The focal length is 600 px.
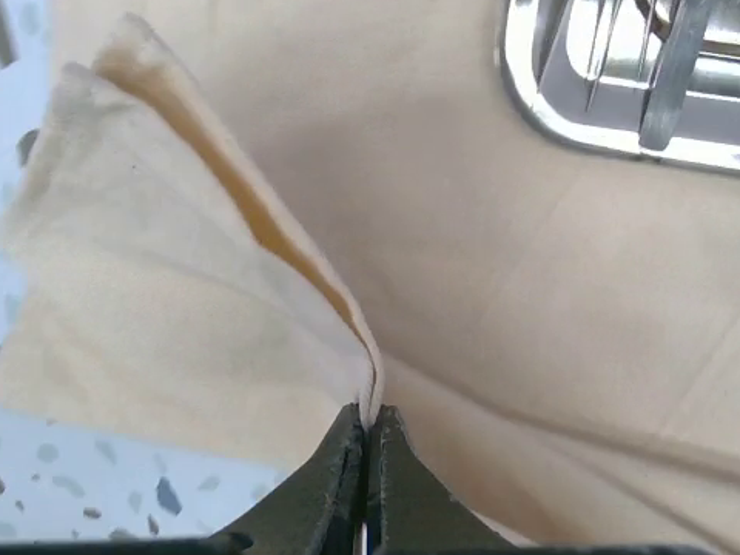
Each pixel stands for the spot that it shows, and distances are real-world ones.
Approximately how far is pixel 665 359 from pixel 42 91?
0.26m

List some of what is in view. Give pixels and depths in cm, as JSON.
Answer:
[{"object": "cloth wrap", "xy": [184, 295], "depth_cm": 20.9}, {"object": "steel tray", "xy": [552, 94], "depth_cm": 19.6}]

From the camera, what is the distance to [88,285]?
0.701ft

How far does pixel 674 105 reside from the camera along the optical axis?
0.19 meters

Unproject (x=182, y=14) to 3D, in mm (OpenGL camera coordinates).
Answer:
(-68, 95, -227)

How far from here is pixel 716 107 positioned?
184 millimetres

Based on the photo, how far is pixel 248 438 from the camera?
0.24 metres

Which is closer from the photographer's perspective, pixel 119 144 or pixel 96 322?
pixel 119 144

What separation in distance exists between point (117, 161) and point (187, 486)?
177 mm

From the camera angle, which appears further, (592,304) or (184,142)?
(592,304)

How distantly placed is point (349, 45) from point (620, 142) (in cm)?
9.8

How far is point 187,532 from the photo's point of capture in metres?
0.30

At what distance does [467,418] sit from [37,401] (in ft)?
0.62

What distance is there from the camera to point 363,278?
23.7 centimetres

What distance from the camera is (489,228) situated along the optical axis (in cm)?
21.7

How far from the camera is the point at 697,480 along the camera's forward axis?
8.74 inches

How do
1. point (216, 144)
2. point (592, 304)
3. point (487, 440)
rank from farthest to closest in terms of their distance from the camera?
1. point (487, 440)
2. point (592, 304)
3. point (216, 144)

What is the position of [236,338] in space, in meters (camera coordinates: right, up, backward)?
(-0.047, -0.022, -0.214)
